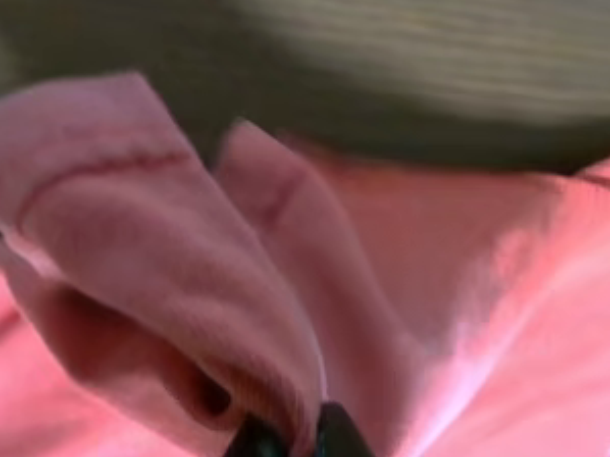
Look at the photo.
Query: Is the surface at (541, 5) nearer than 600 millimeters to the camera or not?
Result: yep
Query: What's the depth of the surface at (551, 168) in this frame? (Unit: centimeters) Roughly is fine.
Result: around 31 centimeters
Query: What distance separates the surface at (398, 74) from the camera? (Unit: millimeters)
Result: around 269 millimeters
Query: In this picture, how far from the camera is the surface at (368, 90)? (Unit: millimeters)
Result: around 263 millimeters
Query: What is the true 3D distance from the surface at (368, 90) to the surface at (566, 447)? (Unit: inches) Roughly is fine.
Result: around 8 inches
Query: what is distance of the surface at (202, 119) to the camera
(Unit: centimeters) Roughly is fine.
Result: around 24 centimeters
